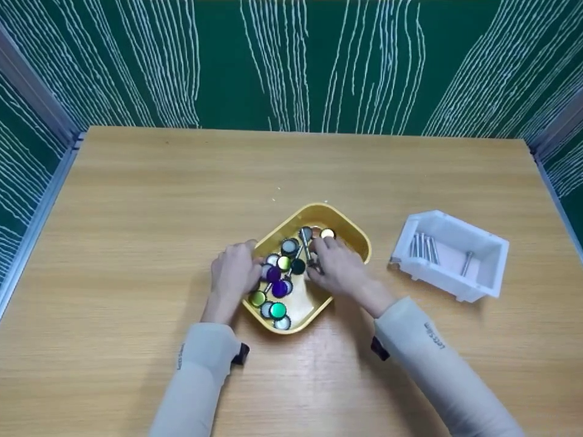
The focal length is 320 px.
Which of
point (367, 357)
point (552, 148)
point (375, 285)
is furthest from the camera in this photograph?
point (552, 148)

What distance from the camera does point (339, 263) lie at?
0.511m

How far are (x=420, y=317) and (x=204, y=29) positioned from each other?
60.9cm

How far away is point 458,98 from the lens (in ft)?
2.335

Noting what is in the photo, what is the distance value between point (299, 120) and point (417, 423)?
65.9 centimetres

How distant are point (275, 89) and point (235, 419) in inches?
24.71

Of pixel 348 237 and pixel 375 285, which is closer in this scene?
pixel 375 285

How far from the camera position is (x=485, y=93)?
0.700 metres

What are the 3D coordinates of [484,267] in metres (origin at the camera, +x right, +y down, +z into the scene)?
(0.387, 0.098, 0.623)

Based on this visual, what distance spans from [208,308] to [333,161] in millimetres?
446

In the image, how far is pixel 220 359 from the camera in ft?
1.449

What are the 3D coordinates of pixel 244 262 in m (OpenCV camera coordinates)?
(-0.077, 0.071, 0.528)

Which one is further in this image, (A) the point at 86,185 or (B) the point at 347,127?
(B) the point at 347,127

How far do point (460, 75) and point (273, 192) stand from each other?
470mm

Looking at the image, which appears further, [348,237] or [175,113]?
[175,113]

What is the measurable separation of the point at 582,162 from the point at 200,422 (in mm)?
936

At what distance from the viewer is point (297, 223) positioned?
0.635 meters

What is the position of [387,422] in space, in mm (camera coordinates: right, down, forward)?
(153, 321, 496)

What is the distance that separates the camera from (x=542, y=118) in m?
0.757

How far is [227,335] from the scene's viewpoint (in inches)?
18.08

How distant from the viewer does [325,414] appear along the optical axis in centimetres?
49.7

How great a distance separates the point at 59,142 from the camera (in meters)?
0.819

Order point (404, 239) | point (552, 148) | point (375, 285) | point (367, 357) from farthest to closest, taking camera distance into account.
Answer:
point (552, 148), point (404, 239), point (367, 357), point (375, 285)
